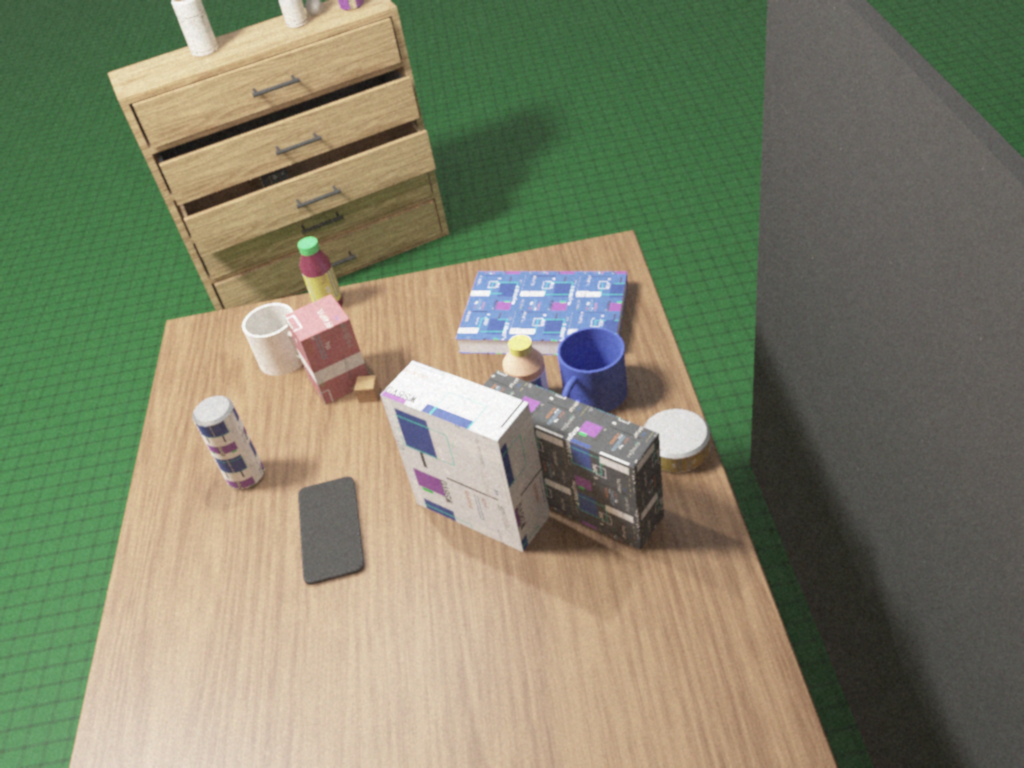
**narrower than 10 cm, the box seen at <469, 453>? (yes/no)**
no

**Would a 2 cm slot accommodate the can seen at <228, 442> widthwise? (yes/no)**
no

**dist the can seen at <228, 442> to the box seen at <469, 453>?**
Close to 35.8 cm.

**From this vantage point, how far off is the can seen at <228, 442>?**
Depth: 124.7 cm.

